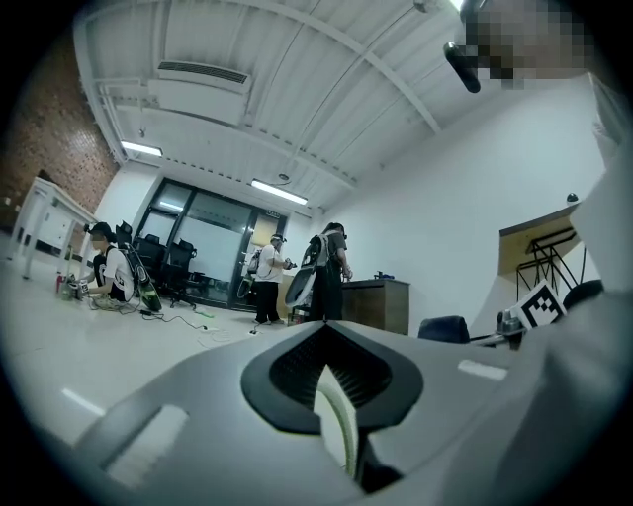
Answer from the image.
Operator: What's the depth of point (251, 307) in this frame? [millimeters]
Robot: 3001 mm.
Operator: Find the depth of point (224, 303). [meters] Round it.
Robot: 2.71 m.
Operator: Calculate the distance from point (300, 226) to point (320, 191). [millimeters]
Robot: 1081 mm.
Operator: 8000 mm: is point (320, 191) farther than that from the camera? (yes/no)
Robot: No.
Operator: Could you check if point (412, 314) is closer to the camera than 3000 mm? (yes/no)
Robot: Yes.
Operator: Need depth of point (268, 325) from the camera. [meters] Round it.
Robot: 2.02 m.
